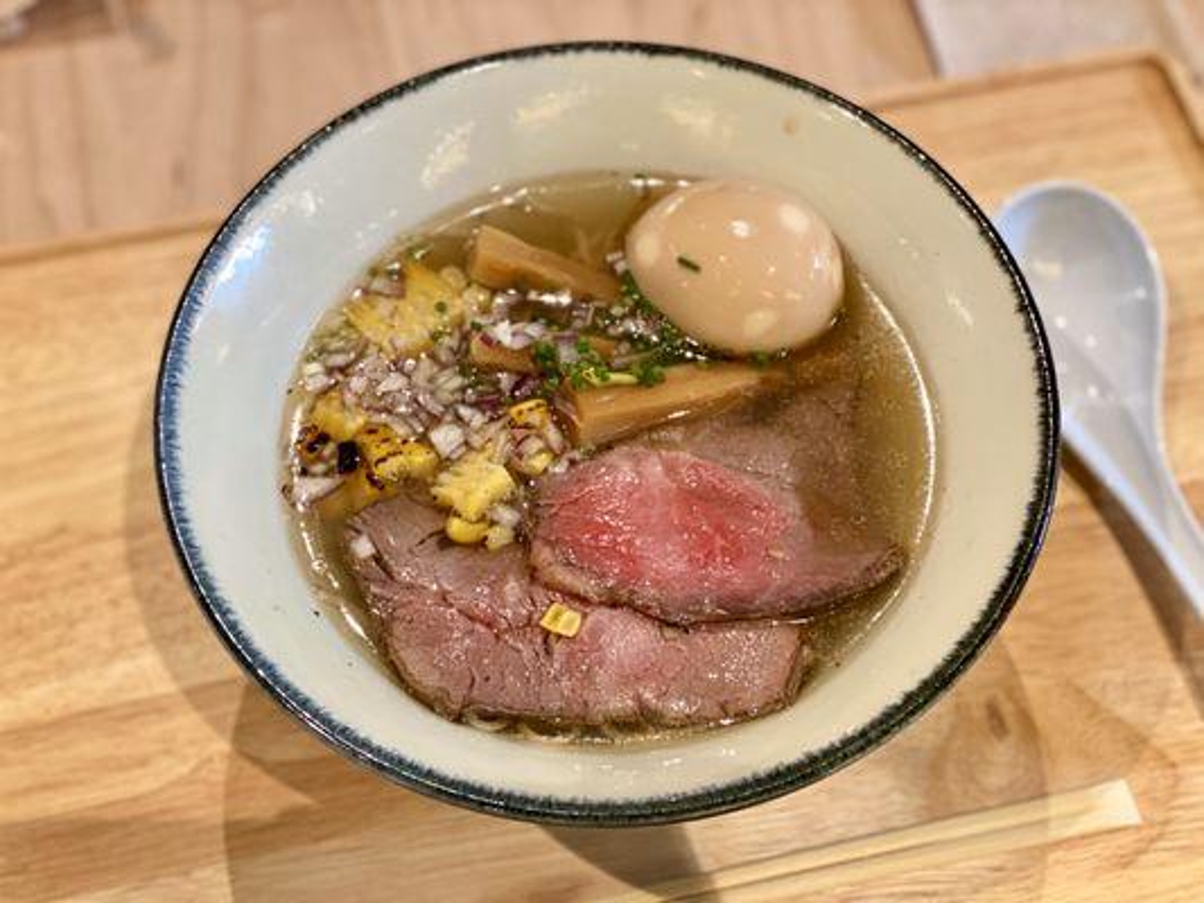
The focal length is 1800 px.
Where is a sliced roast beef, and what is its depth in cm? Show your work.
Location: (534, 667)
Edge pixels: (362, 585), (782, 703)
Span in pixels = √((782 - 362)² + (703 - 585)²) = 436 px
Real span ≈ 9.4 cm
Depth = focal length × real span / span in pixels = 1800 × 9.4 / 436 = 38.8 cm
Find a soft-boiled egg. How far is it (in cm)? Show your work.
Location: (739, 265)
Edge pixels: (629, 231), (841, 296)
Span in pixels = √((841 - 629)² + (296 - 231)²) = 222 px
Real span ≈ 5.3 cm
Depth = focal length × real span / span in pixels = 1800 × 5.3 / 222 = 43.0 cm
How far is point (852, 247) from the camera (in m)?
0.439
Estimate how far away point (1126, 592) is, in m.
0.429
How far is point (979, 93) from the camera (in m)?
0.507
